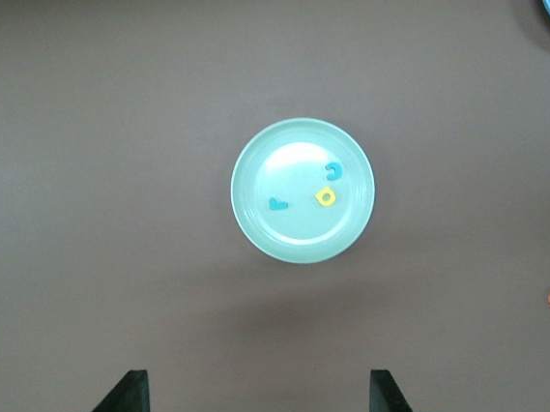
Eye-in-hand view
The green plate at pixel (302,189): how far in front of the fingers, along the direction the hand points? 37.9 centimeters
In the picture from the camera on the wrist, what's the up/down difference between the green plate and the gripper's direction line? Up: 9.7 centimeters
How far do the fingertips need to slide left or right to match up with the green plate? Right: 3.5 centimeters
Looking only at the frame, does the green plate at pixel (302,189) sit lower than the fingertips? No
